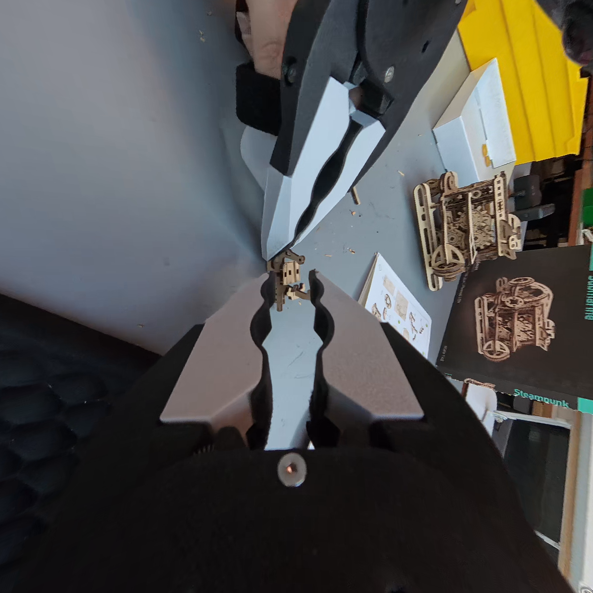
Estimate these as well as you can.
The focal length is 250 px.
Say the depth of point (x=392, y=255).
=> Maybe 277 mm.
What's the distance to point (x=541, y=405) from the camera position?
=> It's roughly 1289 mm from the lens.
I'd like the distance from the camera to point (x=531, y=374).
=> Around 269 mm.
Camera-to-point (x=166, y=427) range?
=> Its depth is about 62 mm.
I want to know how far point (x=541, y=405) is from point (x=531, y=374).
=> I get 1519 mm.
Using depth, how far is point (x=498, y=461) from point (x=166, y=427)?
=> It comes to 78 mm.
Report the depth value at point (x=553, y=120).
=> Close to 398 mm.
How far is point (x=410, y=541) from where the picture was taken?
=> It's roughly 41 mm from the lens.
